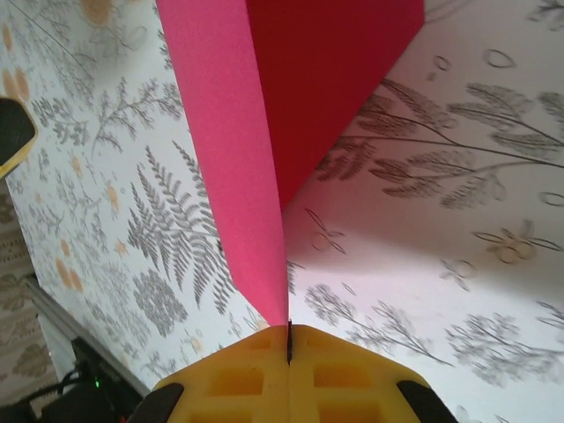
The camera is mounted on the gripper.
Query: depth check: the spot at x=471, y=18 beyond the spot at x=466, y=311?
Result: No
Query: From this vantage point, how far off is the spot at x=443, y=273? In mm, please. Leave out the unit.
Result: 107
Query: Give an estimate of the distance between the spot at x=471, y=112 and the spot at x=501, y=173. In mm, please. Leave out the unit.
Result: 18
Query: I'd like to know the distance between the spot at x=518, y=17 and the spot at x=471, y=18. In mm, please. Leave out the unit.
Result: 10
